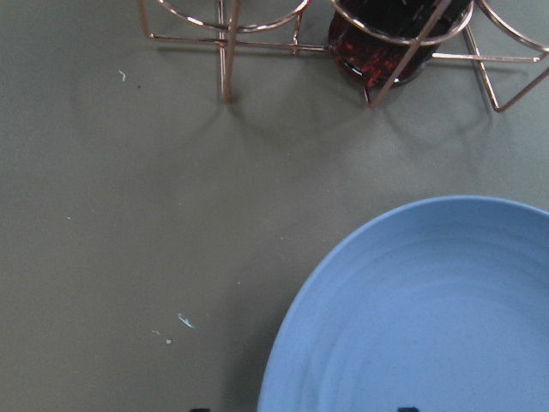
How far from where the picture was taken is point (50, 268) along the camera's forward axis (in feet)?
0.603

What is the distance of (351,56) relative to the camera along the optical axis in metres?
0.231

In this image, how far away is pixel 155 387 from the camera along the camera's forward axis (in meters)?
0.173

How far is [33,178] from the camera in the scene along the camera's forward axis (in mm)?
197

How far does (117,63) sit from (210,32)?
60 mm

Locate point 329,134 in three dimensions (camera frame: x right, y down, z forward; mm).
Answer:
(32, -44, 236)

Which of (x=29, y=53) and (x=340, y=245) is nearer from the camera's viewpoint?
(x=340, y=245)

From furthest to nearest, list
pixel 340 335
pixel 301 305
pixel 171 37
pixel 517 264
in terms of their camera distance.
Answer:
pixel 171 37
pixel 517 264
pixel 340 335
pixel 301 305

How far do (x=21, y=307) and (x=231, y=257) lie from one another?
3.76 inches

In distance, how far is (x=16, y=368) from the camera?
16.7 cm

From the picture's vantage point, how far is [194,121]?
224 mm

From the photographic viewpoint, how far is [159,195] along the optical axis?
205mm

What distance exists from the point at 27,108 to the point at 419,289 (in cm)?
22.7

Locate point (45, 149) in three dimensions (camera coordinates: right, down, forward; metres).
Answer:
(-0.117, -0.030, 0.203)

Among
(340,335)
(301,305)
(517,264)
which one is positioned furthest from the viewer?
(517,264)

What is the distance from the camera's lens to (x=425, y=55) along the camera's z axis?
0.722ft

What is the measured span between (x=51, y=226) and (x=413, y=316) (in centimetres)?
18.4

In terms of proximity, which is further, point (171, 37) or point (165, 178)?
point (171, 37)

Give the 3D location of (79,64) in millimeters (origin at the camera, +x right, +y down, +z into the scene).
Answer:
(-110, -81, 224)

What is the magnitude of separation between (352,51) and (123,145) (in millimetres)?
137

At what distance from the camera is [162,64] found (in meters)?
0.233

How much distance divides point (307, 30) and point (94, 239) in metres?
0.185

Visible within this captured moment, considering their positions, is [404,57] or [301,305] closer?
[301,305]
